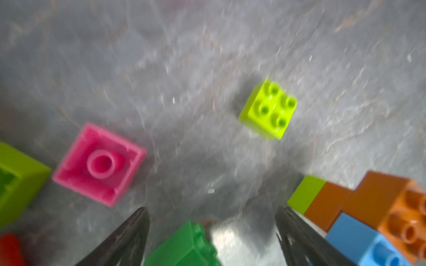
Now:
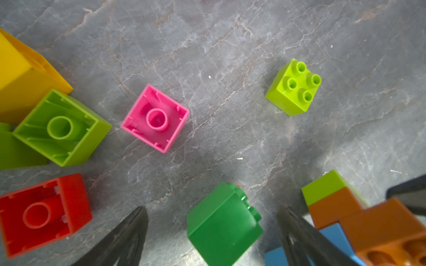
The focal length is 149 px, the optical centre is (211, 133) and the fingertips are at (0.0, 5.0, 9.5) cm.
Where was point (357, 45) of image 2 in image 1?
[337, 56]
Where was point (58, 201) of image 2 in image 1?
out of view
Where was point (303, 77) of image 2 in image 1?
[277, 100]
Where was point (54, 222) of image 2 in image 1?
out of view
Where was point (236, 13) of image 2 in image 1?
[203, 24]
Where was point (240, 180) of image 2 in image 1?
[212, 214]
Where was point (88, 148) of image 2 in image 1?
[17, 204]
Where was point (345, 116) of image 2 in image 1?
[325, 134]
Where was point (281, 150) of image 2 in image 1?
[257, 177]
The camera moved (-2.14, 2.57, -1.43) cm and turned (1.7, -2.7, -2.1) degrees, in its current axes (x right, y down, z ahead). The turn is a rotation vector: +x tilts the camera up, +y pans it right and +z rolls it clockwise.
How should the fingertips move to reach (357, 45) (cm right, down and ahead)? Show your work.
Same point in image 1: (337, 56)
Lens distortion: small
With the camera's turn undone = (337, 56) rotated by (-1.7, 2.7, 2.1) degrees = (350, 63)
Disparity in y = 63 - 45 = 18 px
Pixels from centre = 63 - 133 = -70 px
Depth = (focal length * move down - pixels from centre * move ahead) / disparity = (149 * 2.57 - (-70) * (-1.43)) / 18 = (382.93 - 100.1) / 18 = 282.83 / 18 = 15.7 cm
Right of the camera: about 15.4 cm
Down from the camera: about -8.7 cm
From the fingertips = (right, down, depth) - fingertips = (15.4, -8.7, 15.7) - (0.0, 5.0, 9.5) = (15.4, -13.7, 6.2) cm
Between the fingers? no
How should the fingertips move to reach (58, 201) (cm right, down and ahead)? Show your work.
Same point in image 1: out of view, so can't triangulate
Depth by eye: about 8.9 cm
Right of the camera: about -9.2 cm
Down from the camera: about 3.8 cm
From the fingertips = (right, down, depth) - fingertips = (-9.2, 3.8, 8.9) - (0.0, 5.0, 9.5) = (-9.2, -1.2, -0.6) cm
Between the fingers? no
